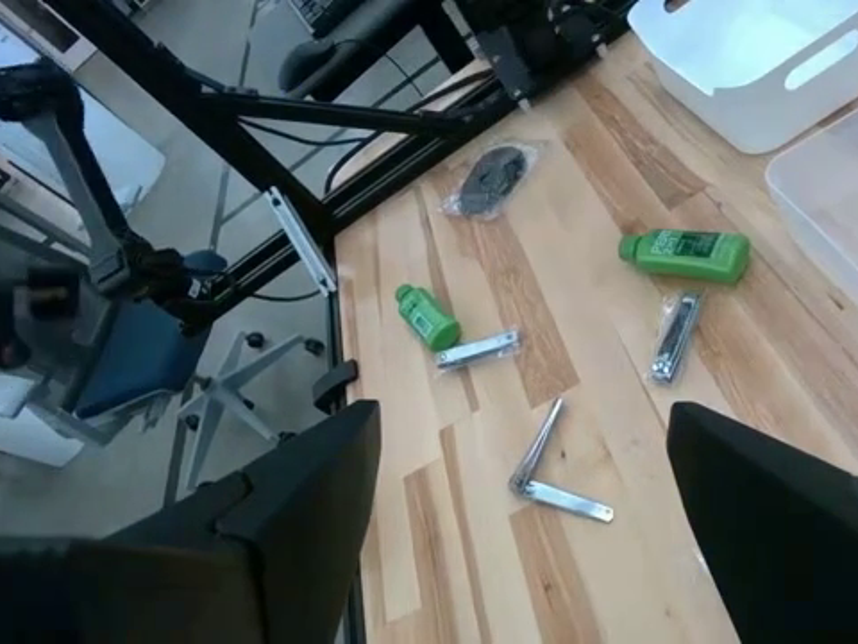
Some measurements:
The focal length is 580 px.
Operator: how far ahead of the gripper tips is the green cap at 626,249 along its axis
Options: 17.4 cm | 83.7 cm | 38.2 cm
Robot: 38.2 cm
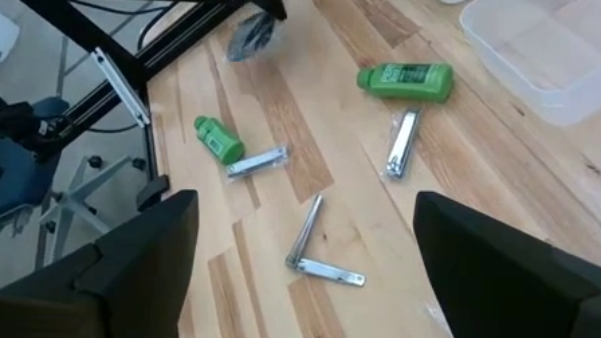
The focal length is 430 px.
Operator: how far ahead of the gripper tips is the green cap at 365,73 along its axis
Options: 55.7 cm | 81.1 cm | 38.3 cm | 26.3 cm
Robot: 38.3 cm
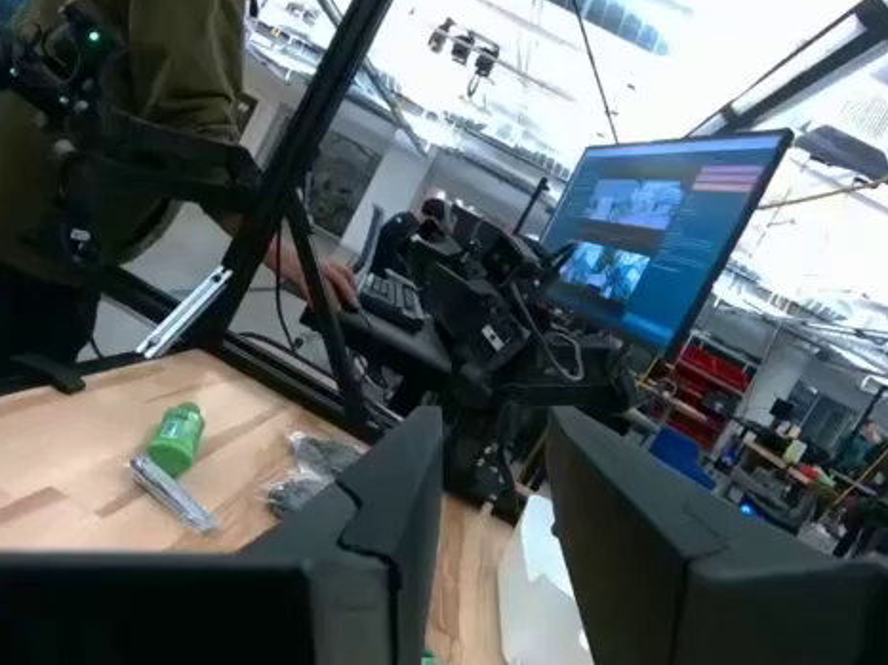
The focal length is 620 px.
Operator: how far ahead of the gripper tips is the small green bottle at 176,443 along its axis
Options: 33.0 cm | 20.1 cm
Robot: 33.0 cm
